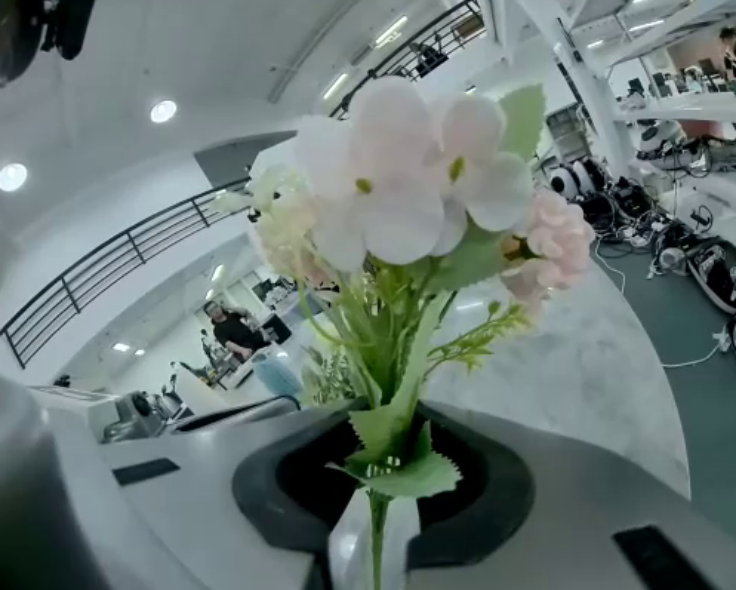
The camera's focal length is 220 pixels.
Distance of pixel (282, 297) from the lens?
1.825 metres.
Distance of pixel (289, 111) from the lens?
6.031 metres.
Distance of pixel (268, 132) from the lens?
5.465 metres.
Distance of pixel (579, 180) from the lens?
1.498 metres.
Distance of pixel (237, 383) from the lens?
0.777 metres.
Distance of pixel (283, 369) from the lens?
0.410 metres.
